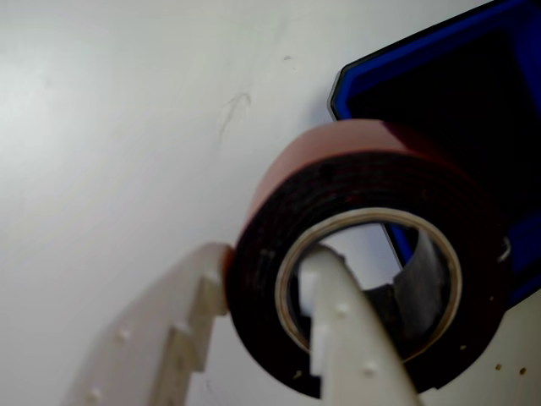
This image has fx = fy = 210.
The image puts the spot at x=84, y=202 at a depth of 7.4 inches.
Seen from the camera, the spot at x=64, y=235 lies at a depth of 7.5 inches.
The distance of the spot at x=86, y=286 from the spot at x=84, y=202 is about 3.2 inches.
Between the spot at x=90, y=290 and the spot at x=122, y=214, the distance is 3.3 inches.
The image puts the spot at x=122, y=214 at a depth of 7.5 inches.
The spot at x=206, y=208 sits 7.5 inches from the camera.
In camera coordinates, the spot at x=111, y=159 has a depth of 7.2 inches.
